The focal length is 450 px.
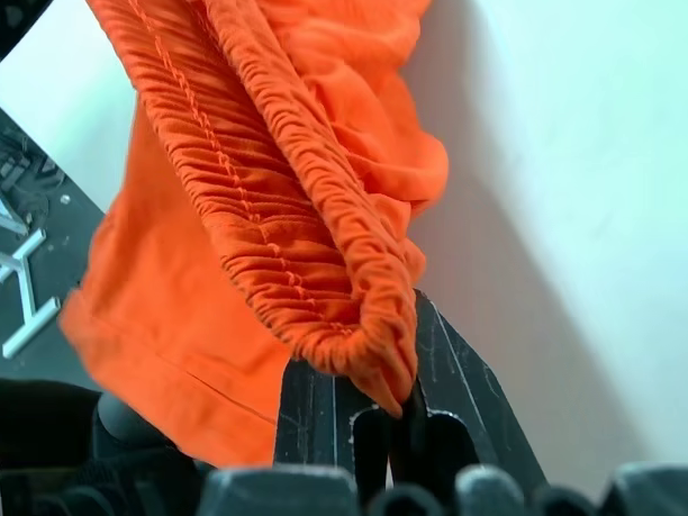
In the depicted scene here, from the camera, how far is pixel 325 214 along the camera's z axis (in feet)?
0.214

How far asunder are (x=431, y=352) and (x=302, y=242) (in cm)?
2.7

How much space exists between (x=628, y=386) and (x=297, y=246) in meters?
0.137

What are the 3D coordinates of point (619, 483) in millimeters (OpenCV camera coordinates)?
(30, 25, 48)

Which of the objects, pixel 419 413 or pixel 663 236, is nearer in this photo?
pixel 419 413

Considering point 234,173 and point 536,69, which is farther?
point 536,69

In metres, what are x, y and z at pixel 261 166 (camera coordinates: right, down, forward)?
(-0.015, -0.017, 0.082)

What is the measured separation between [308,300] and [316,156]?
0.075 feet

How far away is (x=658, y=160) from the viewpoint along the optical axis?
0.170 m

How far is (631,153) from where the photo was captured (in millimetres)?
175

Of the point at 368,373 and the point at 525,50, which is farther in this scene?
the point at 525,50

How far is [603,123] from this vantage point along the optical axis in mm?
184

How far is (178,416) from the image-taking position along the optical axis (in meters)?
0.166

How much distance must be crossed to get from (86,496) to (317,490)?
10.49 inches

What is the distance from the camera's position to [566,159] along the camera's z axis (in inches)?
7.32

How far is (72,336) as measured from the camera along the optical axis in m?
0.209

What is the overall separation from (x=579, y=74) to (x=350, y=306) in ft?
0.614

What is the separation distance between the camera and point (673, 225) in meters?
0.160

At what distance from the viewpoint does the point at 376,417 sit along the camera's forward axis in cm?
6.1

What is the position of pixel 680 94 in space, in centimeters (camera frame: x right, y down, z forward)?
(13.2, -6.4, 17.4)
